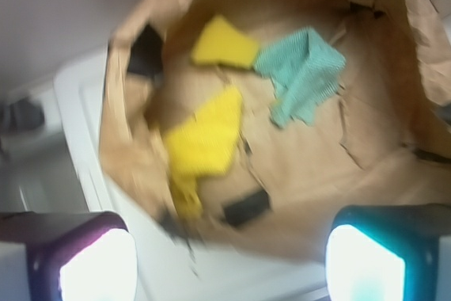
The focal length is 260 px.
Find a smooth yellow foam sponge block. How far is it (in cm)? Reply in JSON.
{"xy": [221, 43], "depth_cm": 23.2}
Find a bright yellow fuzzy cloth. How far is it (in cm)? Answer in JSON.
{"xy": [206, 138], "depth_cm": 24.0}
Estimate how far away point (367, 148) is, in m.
0.247
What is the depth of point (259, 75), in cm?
24.9
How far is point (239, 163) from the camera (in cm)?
24.9
